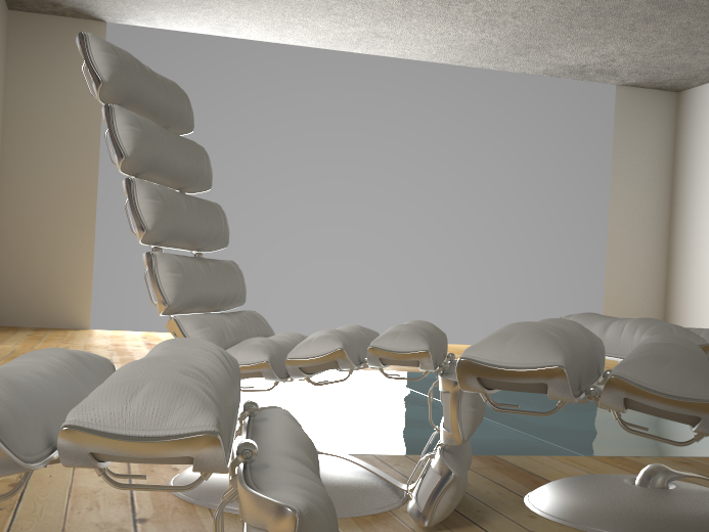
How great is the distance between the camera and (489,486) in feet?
7.25

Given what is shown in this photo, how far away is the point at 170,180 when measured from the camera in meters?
2.16

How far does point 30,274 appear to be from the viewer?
7040 mm

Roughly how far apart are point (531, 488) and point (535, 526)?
1.20ft

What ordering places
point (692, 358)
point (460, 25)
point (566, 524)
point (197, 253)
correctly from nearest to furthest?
point (692, 358) < point (566, 524) < point (197, 253) < point (460, 25)

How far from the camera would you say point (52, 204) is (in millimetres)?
7090

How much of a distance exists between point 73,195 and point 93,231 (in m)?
0.32

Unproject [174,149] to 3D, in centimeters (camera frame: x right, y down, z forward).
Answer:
(-41, -27, 208)

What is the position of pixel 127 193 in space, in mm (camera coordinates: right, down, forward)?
(-469, -148, 1864)

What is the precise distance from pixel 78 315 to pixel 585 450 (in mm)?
5214

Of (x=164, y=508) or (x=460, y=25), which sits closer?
(x=164, y=508)

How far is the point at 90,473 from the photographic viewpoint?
82.3 inches

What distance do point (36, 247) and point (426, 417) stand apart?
4.69 m

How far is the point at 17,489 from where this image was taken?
0.77 metres

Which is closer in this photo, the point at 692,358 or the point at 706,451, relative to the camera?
the point at 692,358

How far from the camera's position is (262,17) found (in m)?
6.89

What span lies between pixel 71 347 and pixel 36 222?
6.48 ft

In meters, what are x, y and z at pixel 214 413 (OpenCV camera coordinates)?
(-0.11, 0.12, 0.71)

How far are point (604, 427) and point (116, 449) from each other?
293 cm

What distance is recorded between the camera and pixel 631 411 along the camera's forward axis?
12.7 ft

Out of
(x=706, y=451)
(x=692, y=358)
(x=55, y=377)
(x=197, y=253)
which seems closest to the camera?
(x=55, y=377)

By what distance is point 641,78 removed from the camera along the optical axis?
8.15 meters

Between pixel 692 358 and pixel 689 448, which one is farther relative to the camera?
pixel 689 448
